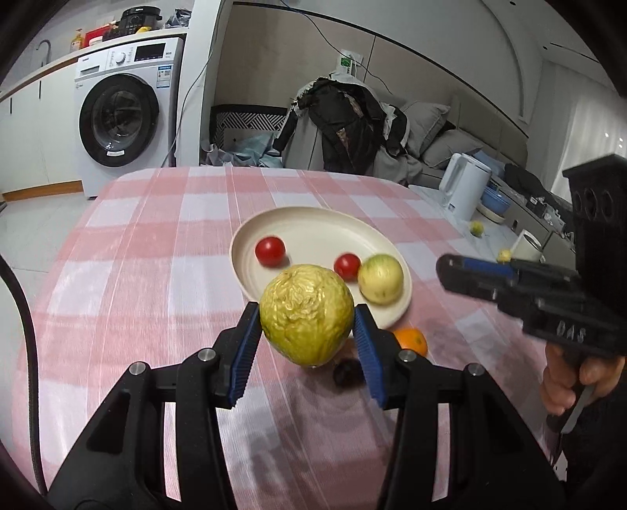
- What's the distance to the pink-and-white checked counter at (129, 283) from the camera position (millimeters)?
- It's roughly 191 millimeters from the lens.
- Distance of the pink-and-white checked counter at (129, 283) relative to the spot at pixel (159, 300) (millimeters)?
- ~43 millimeters
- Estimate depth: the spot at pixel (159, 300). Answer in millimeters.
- The camera is 189 millimeters from the spot at pixel (159, 300).
